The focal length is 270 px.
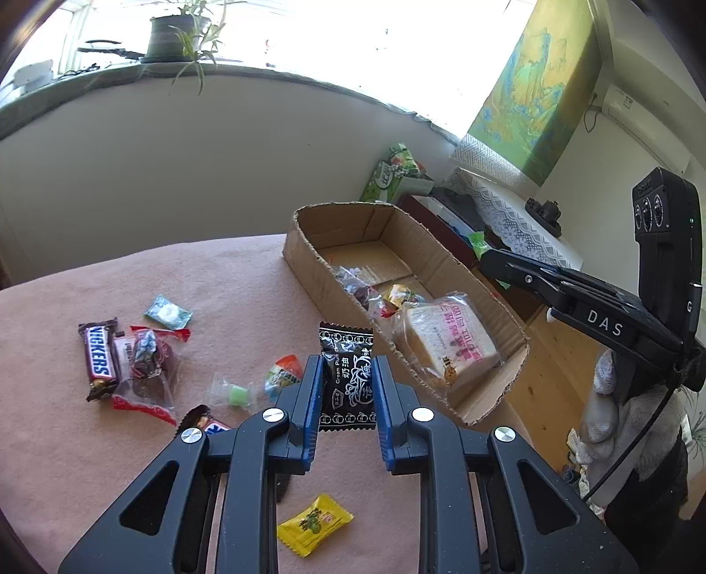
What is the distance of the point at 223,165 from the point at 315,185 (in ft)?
0.979

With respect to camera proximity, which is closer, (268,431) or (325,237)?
(268,431)

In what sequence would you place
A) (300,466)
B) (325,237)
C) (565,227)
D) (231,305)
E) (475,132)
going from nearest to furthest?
(300,466)
(231,305)
(325,237)
(475,132)
(565,227)

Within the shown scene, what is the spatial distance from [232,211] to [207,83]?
0.363 meters

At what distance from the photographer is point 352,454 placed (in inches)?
7.14

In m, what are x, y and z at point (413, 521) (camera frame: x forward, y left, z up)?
(0.150, -0.051, -0.176)

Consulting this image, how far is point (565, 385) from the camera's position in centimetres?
78.5

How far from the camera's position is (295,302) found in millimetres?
268

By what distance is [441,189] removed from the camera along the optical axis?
3.359 ft

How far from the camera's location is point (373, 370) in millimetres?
112

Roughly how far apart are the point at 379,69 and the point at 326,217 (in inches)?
23.53

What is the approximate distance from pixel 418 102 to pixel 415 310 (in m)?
0.809

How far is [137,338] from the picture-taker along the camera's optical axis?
0.149 metres

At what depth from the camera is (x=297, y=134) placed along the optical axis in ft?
1.999

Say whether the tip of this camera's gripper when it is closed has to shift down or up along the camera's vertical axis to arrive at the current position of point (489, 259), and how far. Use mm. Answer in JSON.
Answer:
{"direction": "up", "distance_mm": 57}

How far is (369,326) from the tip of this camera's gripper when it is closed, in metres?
0.073

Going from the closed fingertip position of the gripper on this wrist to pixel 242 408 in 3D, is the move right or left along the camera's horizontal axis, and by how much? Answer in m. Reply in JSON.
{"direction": "left", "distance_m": 0.077}

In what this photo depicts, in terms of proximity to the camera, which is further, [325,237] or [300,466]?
[325,237]

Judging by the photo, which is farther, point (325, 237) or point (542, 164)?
point (542, 164)

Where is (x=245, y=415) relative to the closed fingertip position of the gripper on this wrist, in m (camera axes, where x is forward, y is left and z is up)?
(0.044, 0.074, -0.054)

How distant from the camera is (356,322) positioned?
0.706 ft

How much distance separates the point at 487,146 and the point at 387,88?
2.136 ft

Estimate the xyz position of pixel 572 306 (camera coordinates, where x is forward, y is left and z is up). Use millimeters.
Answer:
(99, -110, -6)

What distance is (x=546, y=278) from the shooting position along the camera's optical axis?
123mm

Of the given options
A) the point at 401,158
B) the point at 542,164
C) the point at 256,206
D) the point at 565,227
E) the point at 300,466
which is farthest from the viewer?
the point at 565,227

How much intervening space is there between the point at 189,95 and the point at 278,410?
0.619 meters

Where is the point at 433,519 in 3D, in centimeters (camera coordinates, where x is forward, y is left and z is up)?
(4.3, -1.9, -5.1)
